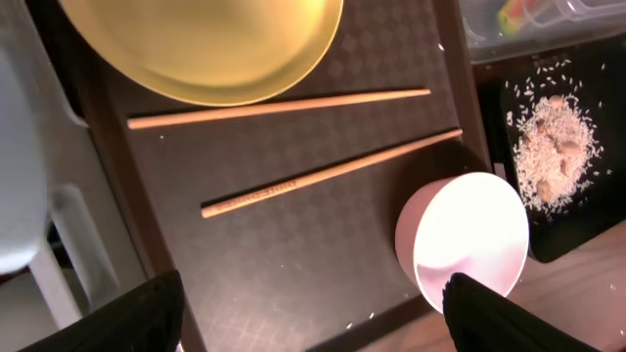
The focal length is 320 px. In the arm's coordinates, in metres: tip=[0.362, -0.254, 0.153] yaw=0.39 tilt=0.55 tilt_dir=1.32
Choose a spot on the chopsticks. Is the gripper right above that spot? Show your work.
Chopsticks: pixel (305, 181)
Spot straight below the gripper: (243, 215)
Offset right in the picture ≈ 0.049 m
Offset up in the picture ≈ 0.026 m
Picture right, in the arm's axes = (cos(yaw), sin(yaw)) = (cos(0.39), sin(0.39)) = (0.925, 0.380)
Picture up, in the arm's axes = (-sin(yaw), cos(yaw)) = (-0.380, 0.925)
Move = offset right × picture right + offset up × picture up = 0.049 × (0.925, 0.380) + 0.026 × (-0.380, 0.925) = (0.035, 0.043) m
Goal = tip + move = (0.362, -0.254) + (0.035, 0.043) = (0.397, -0.211) m
Distance to move = √(0.035² + 0.043²) = 0.055 m
Lined up (within 0.02 m)? 0.055 ≥ 0.02, so no
